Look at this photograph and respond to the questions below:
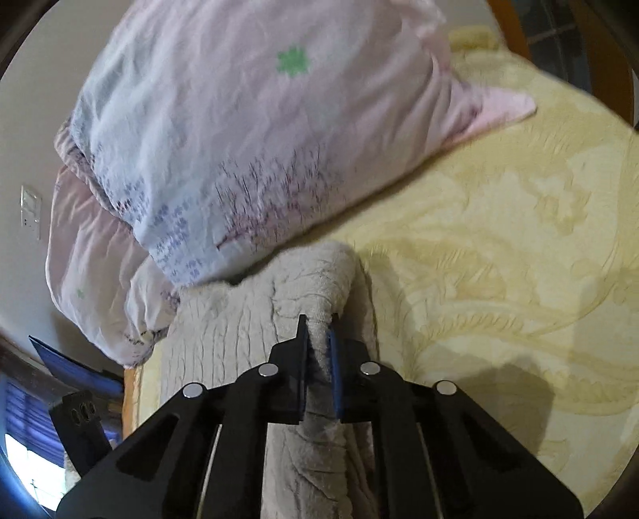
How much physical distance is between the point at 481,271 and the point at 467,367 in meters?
0.056

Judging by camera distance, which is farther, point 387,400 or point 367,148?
point 367,148

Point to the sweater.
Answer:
[239,331]

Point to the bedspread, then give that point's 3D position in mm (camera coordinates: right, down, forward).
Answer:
(499, 239), at (110, -13, 122)

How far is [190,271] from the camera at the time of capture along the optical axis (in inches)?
10.21

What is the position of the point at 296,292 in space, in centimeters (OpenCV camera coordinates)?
(-1.3, 1.9, 14.5)

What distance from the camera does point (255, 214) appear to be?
0.658 feet

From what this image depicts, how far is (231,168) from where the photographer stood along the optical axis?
0.172m

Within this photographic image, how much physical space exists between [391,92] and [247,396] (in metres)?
0.191

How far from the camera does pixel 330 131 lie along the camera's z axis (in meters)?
0.152

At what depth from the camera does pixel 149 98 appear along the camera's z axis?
14.1 cm

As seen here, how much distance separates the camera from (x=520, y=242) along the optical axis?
111 mm

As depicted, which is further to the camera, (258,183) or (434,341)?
(258,183)

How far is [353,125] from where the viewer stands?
0.149 meters

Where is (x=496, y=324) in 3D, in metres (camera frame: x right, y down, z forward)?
(0.095, 0.035, 0.104)

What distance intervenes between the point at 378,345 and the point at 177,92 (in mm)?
236

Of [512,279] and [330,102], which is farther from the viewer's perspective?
[330,102]

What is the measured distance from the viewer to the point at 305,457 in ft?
0.270

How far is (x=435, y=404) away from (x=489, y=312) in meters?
0.076
